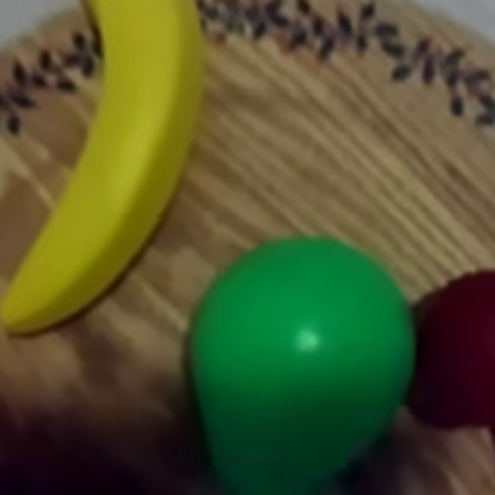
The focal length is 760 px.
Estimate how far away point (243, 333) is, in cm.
20.7
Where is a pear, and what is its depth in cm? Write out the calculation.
Pixel: (300, 366)
Edge pixels: (276, 242), (331, 482)
Size in the image = √((331 - 276)² + (482 - 242)²) = 246 px
True size ≈ 7.2 cm
Depth = focal length · true size / size in the image = 760 · 7.2 / 246 = 22.2 cm
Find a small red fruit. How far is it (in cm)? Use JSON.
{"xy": [494, 349], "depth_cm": 21.3}
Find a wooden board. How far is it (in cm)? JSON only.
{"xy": [437, 165], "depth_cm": 26.7}
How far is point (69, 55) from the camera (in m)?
0.272
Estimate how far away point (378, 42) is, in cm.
27.0
